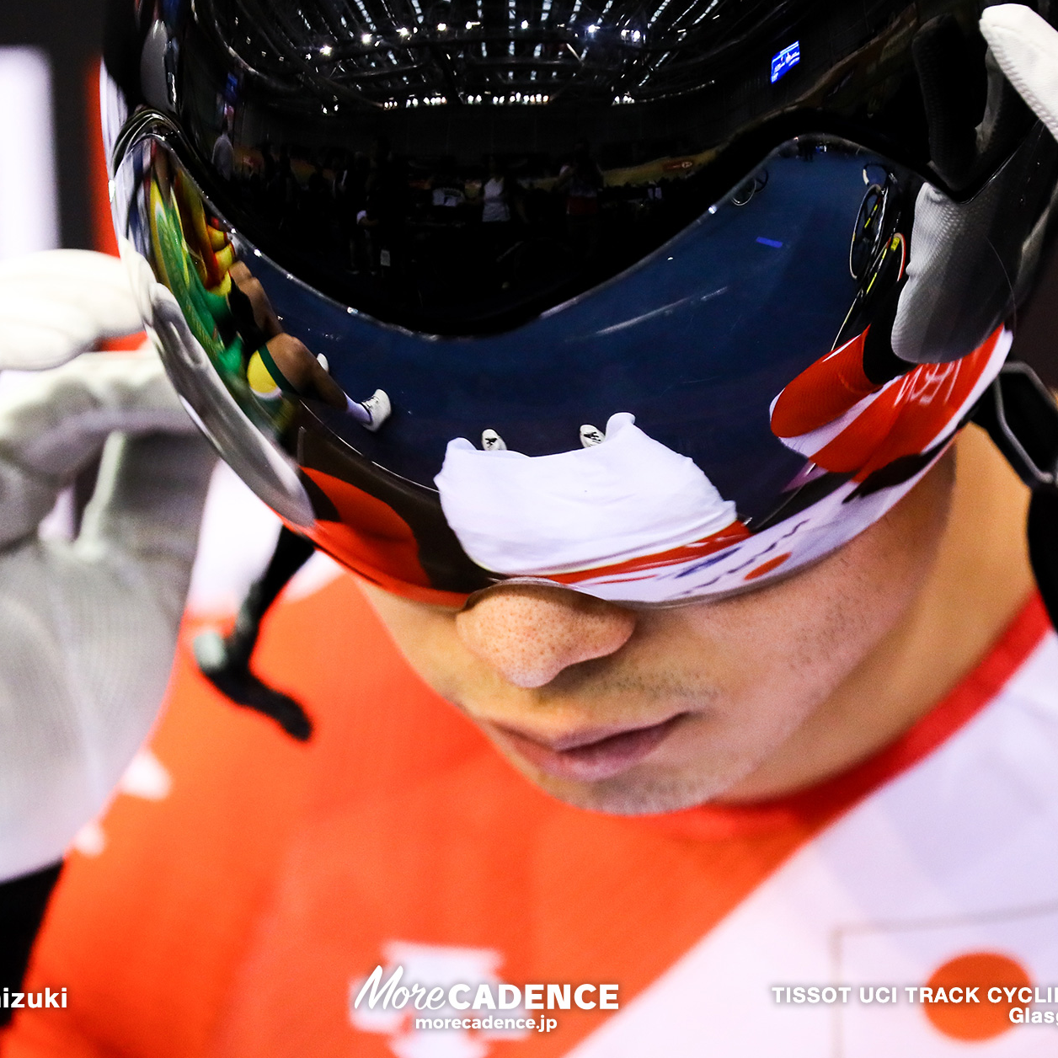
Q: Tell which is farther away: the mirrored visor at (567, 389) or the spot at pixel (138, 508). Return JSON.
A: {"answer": "spot at pixel (138, 508)"}
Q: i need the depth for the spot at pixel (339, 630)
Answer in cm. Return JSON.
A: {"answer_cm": 72.0}
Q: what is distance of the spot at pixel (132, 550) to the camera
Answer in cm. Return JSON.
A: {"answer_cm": 62.8}
